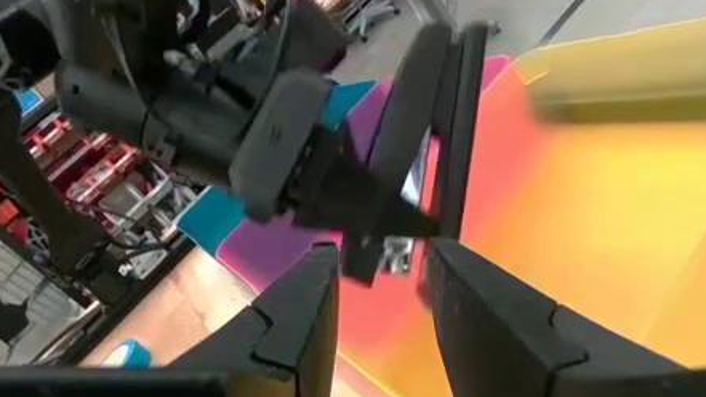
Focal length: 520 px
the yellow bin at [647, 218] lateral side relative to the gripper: right
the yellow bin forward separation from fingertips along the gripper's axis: 15.8 centimeters
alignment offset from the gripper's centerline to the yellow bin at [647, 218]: right by 16.3 centimeters, down by 6.8 centimeters
